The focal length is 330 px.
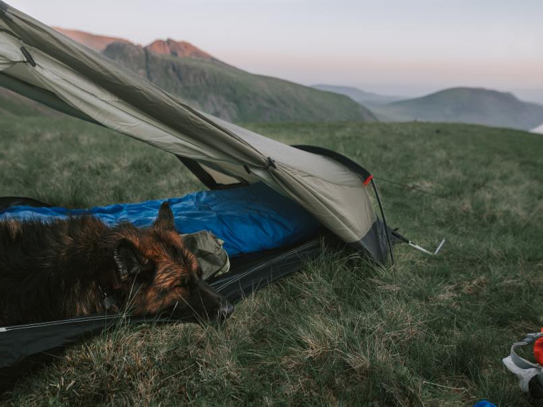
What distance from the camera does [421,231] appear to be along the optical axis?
535 cm

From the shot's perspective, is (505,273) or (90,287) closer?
(90,287)

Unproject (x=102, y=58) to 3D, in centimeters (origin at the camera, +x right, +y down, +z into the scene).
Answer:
(-139, -119, 269)

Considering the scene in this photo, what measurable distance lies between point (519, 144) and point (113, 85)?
19432 millimetres

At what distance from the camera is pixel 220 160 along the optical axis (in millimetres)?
3141

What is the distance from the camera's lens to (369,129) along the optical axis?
57.8ft

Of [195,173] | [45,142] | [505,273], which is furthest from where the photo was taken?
[45,142]

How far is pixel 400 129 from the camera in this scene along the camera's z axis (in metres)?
18.1

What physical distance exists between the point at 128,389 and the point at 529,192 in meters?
9.68

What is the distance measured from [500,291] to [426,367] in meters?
1.94

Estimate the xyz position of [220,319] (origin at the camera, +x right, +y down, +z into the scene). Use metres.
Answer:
(-0.40, 0.90, 2.53)

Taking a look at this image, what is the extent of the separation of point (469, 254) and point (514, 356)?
2.45 meters

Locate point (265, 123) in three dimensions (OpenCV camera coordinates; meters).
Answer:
(-0.46, -5.61, 22.81)

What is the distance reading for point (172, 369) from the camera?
222cm

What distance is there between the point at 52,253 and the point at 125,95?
53.9 inches

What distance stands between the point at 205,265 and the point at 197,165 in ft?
8.79

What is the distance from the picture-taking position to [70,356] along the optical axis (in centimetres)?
214

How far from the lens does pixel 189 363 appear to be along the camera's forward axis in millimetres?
2274

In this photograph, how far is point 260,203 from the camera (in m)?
4.47

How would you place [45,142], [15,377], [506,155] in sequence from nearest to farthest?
[15,377]
[45,142]
[506,155]

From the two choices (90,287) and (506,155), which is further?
(506,155)

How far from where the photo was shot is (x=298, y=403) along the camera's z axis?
2.04 m

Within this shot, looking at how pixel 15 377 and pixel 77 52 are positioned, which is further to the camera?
pixel 77 52
